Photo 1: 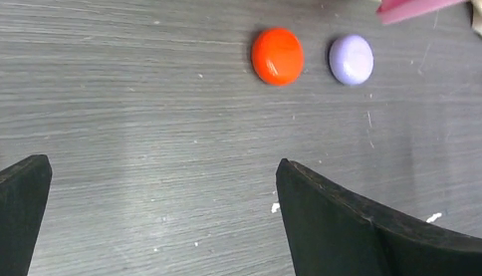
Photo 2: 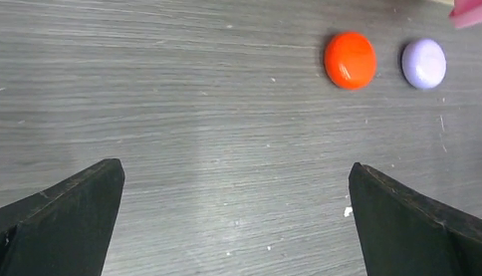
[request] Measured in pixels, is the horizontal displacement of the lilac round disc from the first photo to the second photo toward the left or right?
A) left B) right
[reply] B
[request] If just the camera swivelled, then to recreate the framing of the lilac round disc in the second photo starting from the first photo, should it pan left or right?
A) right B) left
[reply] B
